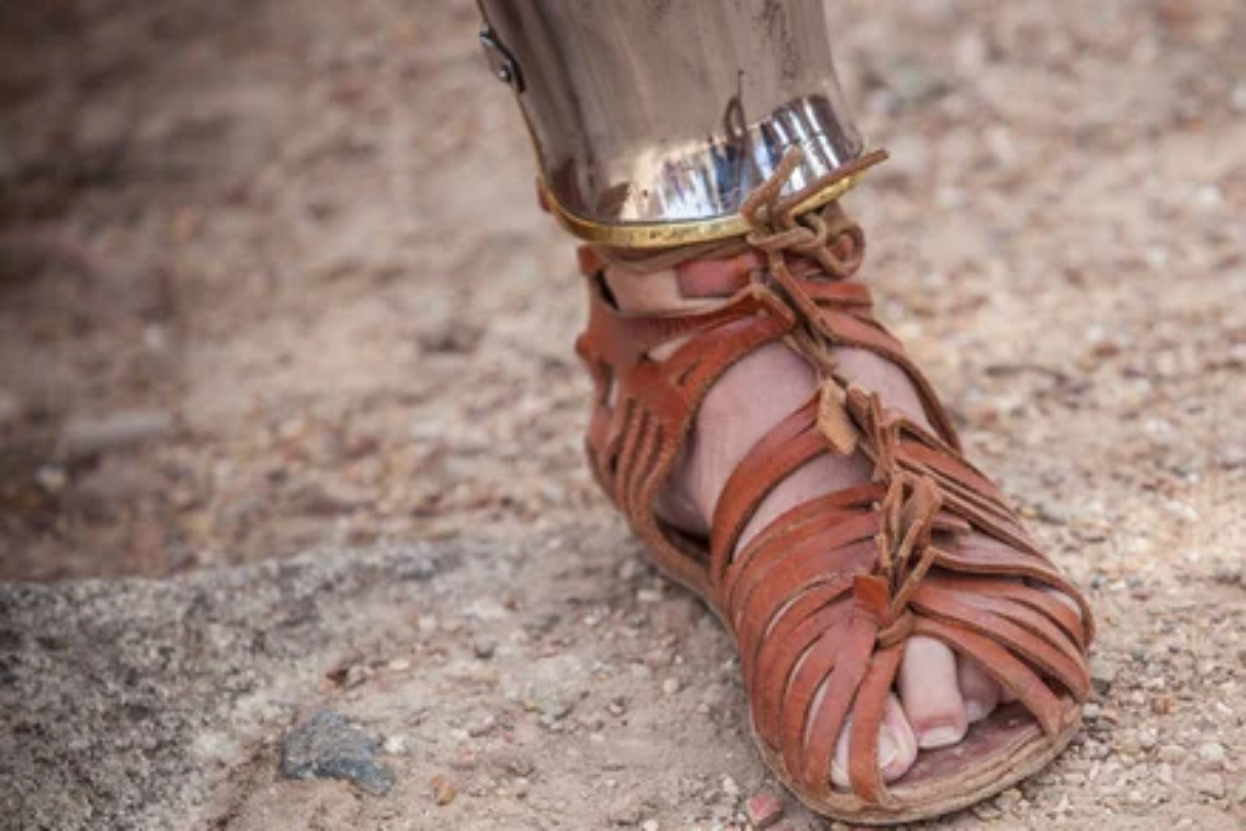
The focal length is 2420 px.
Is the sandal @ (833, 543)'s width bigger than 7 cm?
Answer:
yes
